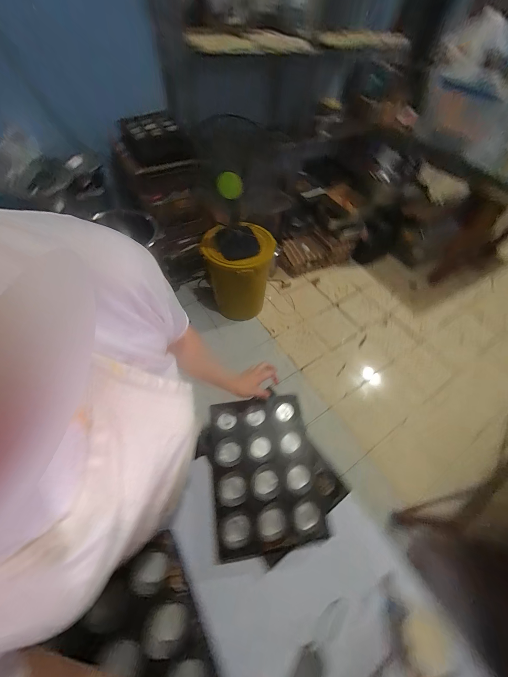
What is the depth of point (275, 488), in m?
0.61
